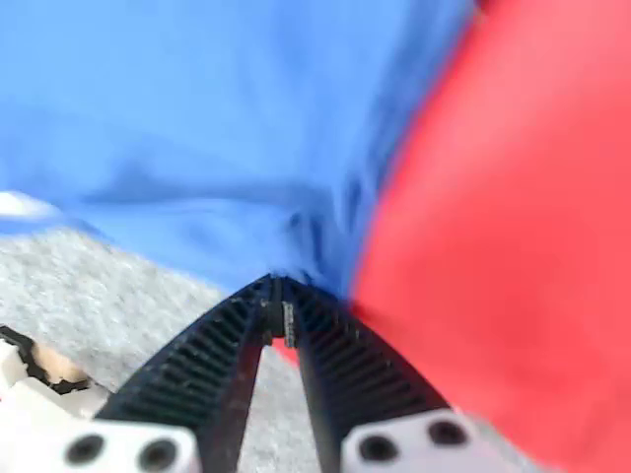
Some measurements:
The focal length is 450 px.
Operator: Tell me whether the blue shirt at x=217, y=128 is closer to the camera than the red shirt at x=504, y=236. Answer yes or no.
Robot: no
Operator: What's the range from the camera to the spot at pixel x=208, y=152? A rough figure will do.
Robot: 153 mm
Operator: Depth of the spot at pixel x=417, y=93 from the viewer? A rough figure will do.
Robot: 124 mm
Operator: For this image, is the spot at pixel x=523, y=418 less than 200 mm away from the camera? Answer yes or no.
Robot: yes
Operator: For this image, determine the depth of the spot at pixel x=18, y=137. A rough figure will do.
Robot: 168 mm
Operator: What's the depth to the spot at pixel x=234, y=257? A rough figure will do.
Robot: 165 mm
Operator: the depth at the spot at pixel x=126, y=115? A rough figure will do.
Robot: 158 mm
